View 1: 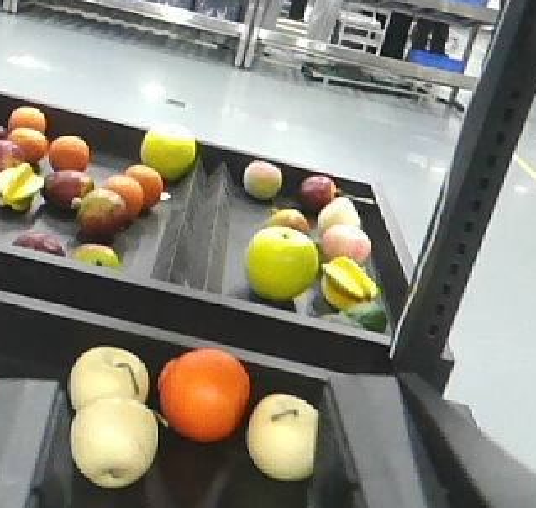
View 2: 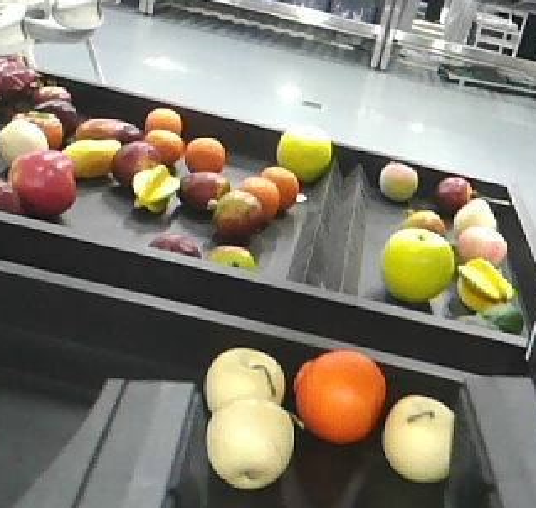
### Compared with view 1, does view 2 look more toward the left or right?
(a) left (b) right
(a) left

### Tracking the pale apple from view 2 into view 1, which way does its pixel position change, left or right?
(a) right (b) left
(b) left

